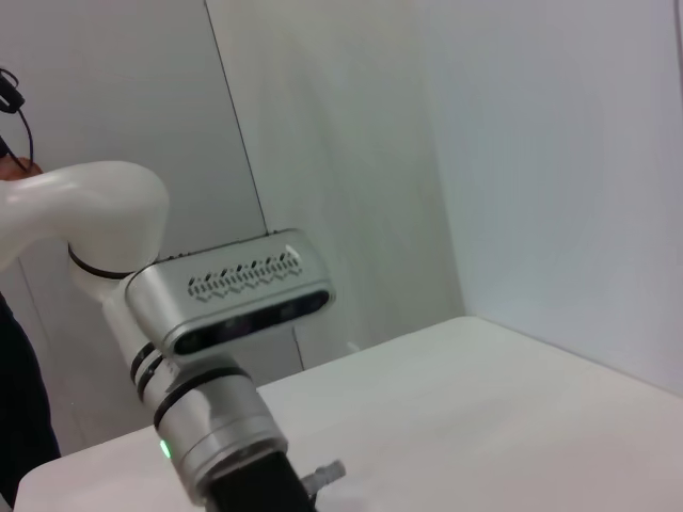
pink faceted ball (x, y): not visible
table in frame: yes
